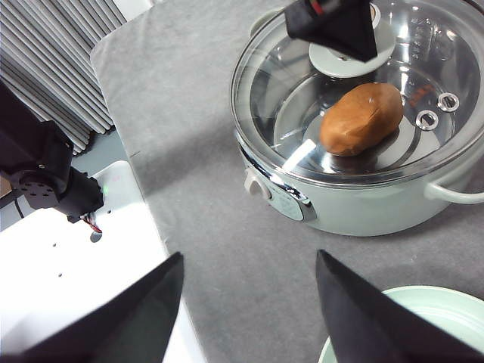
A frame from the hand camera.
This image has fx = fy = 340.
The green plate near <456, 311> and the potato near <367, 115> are twenty centimetres apart.
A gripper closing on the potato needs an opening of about six centimetres.
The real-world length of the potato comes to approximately nine centimetres.
